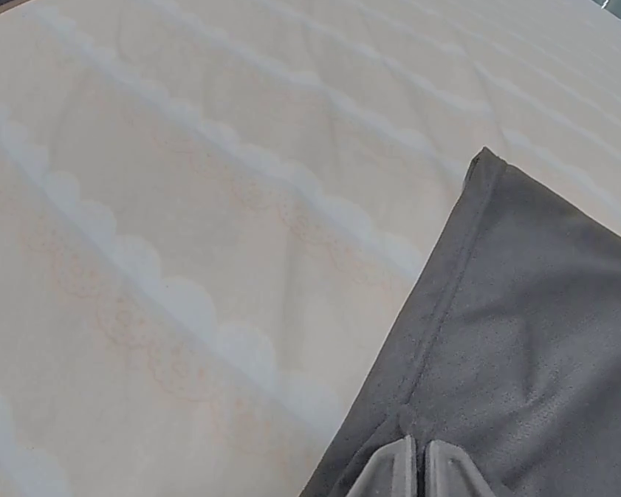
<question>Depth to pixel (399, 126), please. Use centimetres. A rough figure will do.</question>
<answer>Roughly 23 cm</answer>
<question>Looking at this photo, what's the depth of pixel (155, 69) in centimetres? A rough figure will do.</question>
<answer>Roughly 23 cm</answer>
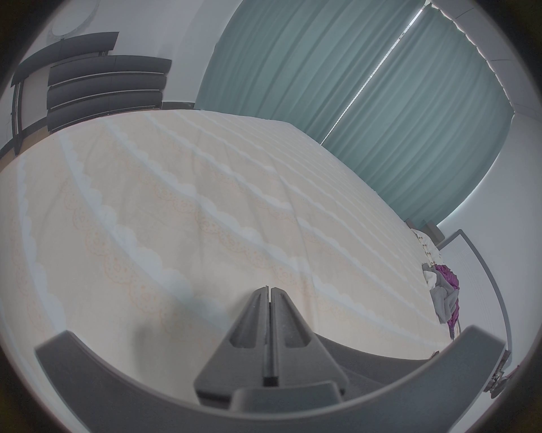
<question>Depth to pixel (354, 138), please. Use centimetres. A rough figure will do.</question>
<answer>Roughly 119 cm</answer>
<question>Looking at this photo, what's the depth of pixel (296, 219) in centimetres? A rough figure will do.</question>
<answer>Roughly 20 cm</answer>
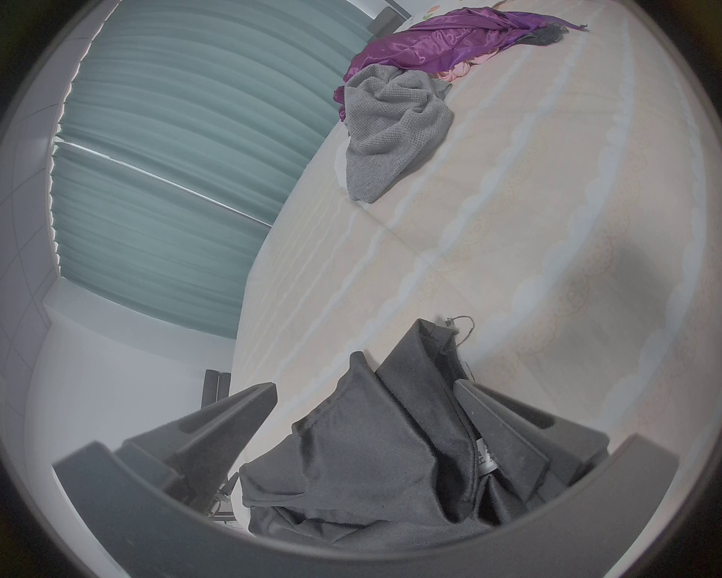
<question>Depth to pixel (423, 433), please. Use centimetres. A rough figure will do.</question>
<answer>Roughly 11 cm</answer>
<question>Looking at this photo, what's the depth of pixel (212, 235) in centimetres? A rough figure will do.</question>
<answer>Roughly 139 cm</answer>
